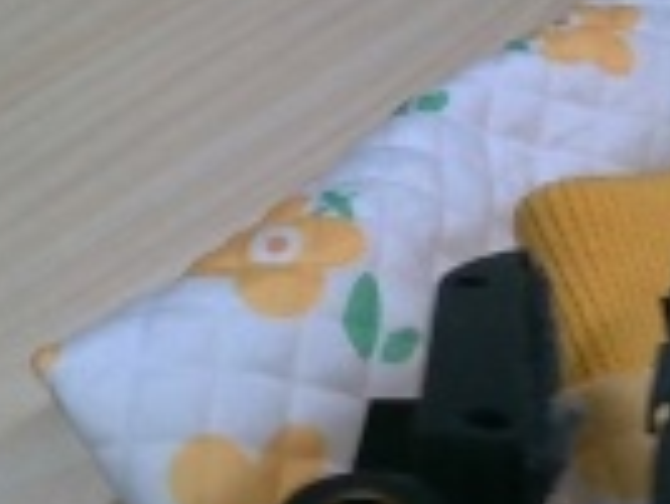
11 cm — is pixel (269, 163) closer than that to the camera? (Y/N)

N

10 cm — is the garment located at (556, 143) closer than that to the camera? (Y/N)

N

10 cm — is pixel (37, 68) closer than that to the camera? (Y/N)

N

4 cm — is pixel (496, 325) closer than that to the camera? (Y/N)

N

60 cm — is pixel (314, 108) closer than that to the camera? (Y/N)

Y

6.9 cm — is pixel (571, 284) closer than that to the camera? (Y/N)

N

